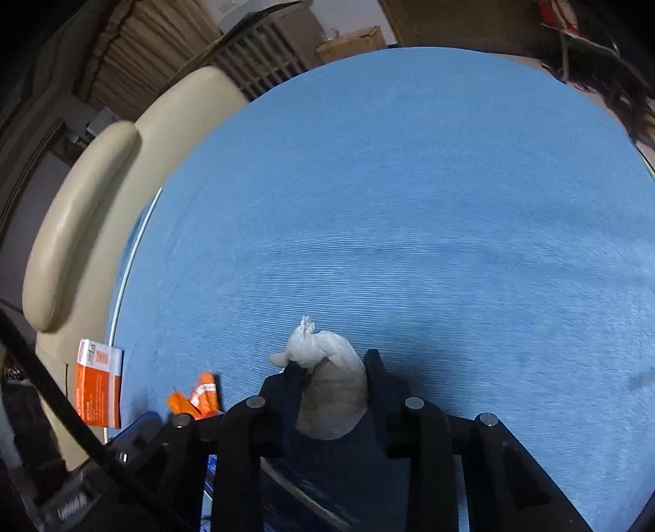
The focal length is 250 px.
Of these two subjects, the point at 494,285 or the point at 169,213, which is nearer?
the point at 494,285

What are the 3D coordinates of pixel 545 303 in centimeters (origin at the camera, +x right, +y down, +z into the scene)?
(10.6, 0.8, 9.1)

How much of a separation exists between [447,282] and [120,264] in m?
0.581

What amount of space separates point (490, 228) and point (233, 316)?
0.182m

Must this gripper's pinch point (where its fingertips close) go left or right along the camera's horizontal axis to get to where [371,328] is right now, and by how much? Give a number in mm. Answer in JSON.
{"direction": "right", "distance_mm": 20}

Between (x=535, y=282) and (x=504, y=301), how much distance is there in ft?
0.070

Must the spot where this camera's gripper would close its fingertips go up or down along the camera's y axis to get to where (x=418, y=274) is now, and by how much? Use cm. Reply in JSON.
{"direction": "up", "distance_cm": 4.3}

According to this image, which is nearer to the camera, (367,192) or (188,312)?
(367,192)

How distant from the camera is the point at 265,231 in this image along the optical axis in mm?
197

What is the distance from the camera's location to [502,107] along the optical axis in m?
0.140

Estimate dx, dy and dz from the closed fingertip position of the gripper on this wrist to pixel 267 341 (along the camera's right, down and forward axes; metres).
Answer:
(-0.042, -0.001, 0.027)

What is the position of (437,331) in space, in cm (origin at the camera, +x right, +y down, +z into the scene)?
(5.2, 2.1, 11.4)

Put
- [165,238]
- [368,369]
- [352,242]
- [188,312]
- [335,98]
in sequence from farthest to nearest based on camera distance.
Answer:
[165,238]
[335,98]
[188,312]
[352,242]
[368,369]

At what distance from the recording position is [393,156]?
0.168 metres

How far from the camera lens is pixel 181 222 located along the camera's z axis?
0.973 feet

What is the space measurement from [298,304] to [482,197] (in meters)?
0.133

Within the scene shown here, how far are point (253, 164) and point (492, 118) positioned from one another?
253 mm

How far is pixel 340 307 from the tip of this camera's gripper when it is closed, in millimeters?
29

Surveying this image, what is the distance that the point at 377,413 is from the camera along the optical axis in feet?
0.247

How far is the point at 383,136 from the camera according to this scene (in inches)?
7.15

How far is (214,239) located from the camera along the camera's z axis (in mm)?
232

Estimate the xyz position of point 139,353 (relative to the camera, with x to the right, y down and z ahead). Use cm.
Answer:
(-23.8, 8.2, 23.8)

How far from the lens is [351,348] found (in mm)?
107

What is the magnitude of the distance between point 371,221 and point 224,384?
0.500 ft

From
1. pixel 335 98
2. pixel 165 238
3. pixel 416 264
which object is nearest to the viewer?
pixel 416 264

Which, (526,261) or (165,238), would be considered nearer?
(526,261)

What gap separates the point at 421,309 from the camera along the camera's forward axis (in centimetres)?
12.1
